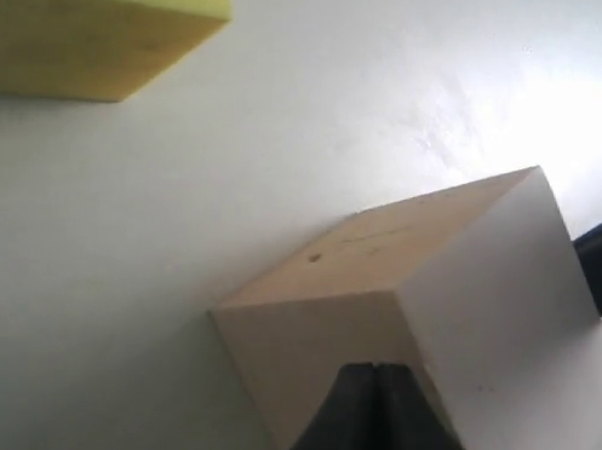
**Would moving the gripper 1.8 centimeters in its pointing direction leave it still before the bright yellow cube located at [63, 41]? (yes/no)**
Yes

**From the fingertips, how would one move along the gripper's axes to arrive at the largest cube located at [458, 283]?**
Reaching the largest cube located at [458, 283] means the fingers travel 1.7 centimeters right, 1.8 centimeters up and 2.0 centimeters forward.

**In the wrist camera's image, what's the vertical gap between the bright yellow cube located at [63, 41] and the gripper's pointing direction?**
On the wrist cam picture, the bright yellow cube located at [63, 41] is away from where the fingers aim, vertically, by 6.9 centimeters up.

